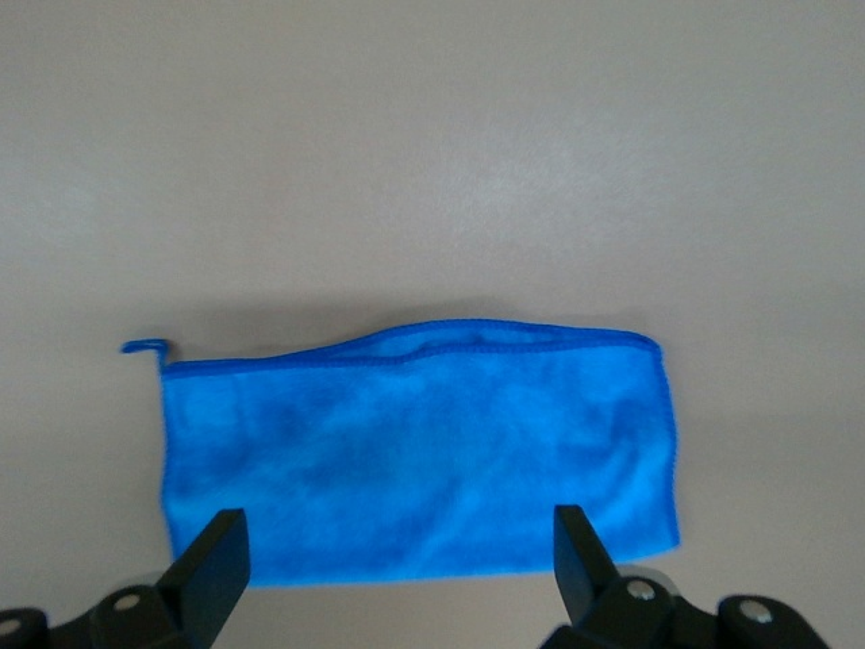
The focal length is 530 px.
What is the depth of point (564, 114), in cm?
28.0
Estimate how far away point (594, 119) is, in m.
0.281
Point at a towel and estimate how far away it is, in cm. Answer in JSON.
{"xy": [412, 452], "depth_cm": 30.2}
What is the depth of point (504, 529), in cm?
30.7
